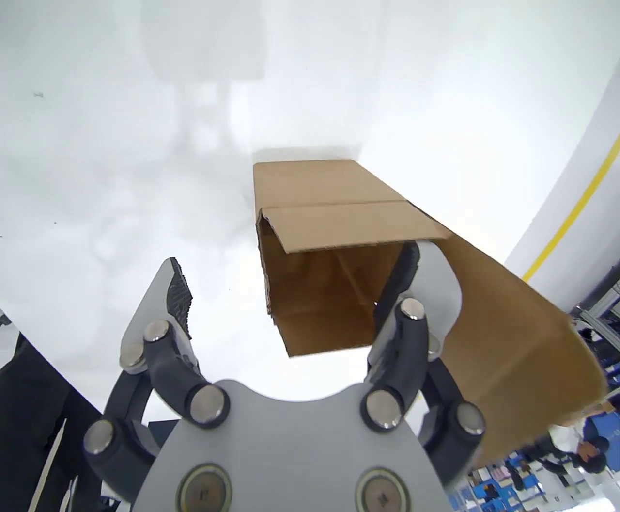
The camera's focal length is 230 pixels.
Question: The point at <391, 138> is it farther from camera than the point at <206, 96>? Answer yes or no.
Answer: Yes

Question: From the camera, how far is the point at <366, 102>?
Answer: Approximately 16.0 centimeters

Question: Can you tell how far the point at <281, 70> is from the camera?
Answer: Approximately 14.1 centimeters

Question: Depth of the point at <420, 77> from the viewer?
Answer: Approximately 15.6 centimeters

Question: Is the point at <158, 157> or the point at <440, 317> the nearer one?
Answer: The point at <440, 317>

Question: What's the straight distance from the point at <206, 96> over to the point at <391, 138>?
Answer: Approximately 13.5 centimeters

